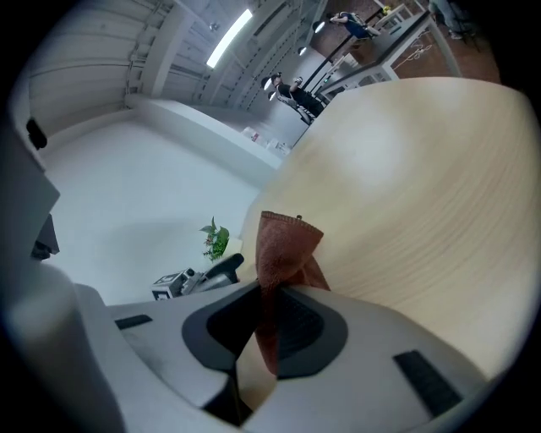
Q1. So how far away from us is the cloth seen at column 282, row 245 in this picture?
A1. 4.0 in

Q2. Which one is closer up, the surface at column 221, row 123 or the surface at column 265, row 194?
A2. The surface at column 265, row 194

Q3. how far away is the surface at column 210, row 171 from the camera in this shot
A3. 43.3 in

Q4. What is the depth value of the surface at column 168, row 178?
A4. 30.3 in

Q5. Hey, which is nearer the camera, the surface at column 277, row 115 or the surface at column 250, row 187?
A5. The surface at column 250, row 187

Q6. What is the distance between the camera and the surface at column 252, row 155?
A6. 49.2 in

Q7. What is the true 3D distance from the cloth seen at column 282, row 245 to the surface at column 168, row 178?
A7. 41.4 in

